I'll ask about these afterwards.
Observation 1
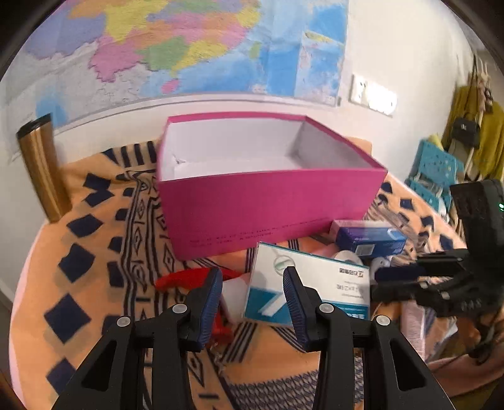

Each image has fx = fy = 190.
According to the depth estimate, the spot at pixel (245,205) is 18.9 cm from the camera.
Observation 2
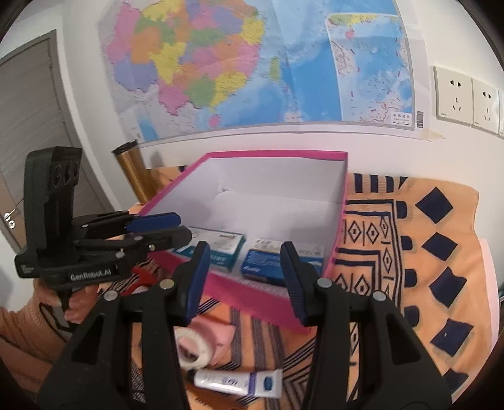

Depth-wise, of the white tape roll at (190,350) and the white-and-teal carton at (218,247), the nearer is the white tape roll.
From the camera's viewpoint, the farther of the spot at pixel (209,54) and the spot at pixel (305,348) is the spot at pixel (209,54).
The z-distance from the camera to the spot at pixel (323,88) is 26.6 cm.
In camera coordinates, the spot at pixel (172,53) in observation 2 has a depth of 35.5 cm.
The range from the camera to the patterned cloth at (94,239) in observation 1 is 21.1 cm.
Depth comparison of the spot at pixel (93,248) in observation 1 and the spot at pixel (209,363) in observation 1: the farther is the spot at pixel (93,248) in observation 1.
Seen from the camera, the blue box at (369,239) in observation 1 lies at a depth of 20.9 cm.
